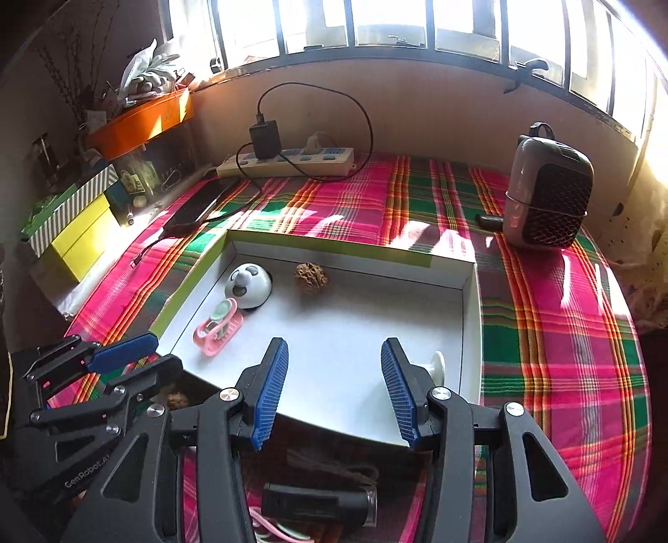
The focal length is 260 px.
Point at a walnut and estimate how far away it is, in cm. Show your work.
Location: (312, 277)
Opposite edges: (301, 264), (321, 290)
Size in the image = √((321 - 301)² + (290 - 264)²) = 33 px
Actual size ≈ 2.8 cm
Distance = focal length × actual size / size in the image = 260 × 2.8 / 33 = 22.1 cm
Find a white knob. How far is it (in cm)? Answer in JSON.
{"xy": [242, 280], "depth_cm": 21.4}
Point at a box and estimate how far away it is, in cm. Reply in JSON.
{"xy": [381, 293], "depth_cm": 21.9}
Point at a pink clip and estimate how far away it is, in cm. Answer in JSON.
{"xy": [205, 336], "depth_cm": 17.9}
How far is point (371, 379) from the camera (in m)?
0.170
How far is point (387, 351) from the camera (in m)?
0.105
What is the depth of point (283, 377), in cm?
10.7
